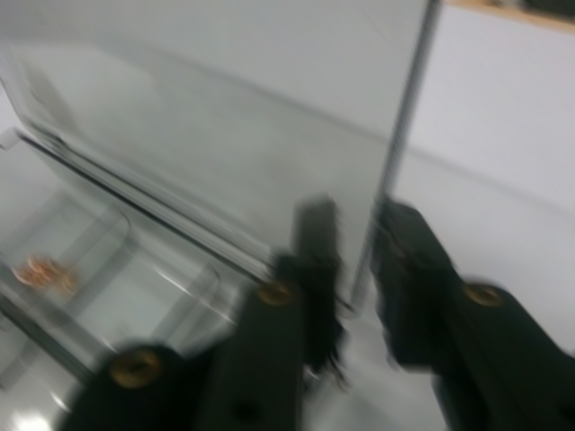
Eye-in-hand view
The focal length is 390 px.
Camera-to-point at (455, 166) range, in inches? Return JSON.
{"answer_in": 8.1}
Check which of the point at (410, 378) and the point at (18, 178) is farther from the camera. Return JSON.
{"answer": "point at (18, 178)"}
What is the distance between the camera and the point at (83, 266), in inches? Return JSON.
{"answer_in": 7.8}
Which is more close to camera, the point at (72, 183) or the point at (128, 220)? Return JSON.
{"answer": "point at (128, 220)"}
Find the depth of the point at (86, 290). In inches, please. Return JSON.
{"answer_in": 7.5}
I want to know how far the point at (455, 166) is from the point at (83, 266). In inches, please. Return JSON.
{"answer_in": 7.8}
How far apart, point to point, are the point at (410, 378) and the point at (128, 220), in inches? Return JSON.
{"answer_in": 5.7}
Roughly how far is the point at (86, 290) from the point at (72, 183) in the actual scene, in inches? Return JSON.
{"answer_in": 2.8}
